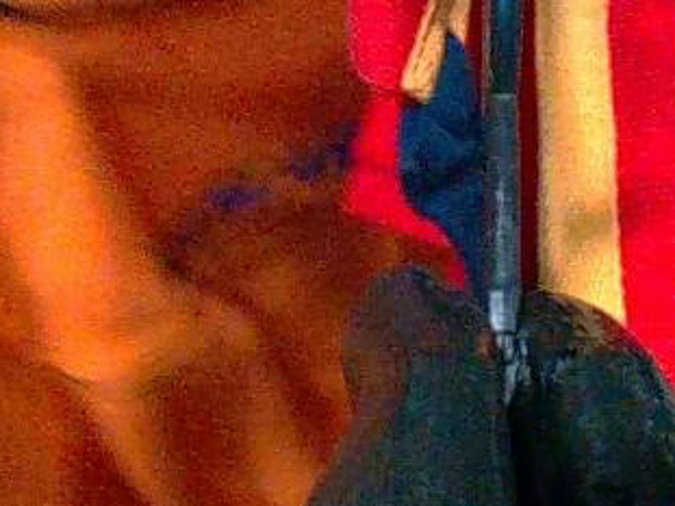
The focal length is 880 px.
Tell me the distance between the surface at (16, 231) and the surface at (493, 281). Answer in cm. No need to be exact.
Roughly 20 centimetres.
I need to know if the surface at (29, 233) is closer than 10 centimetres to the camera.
No.
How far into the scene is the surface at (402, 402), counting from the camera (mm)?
Roughly 71 millimetres.
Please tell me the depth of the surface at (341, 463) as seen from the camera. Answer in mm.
Roughly 70 millimetres.
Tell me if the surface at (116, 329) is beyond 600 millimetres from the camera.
No.
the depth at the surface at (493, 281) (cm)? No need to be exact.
Roughly 10 centimetres.
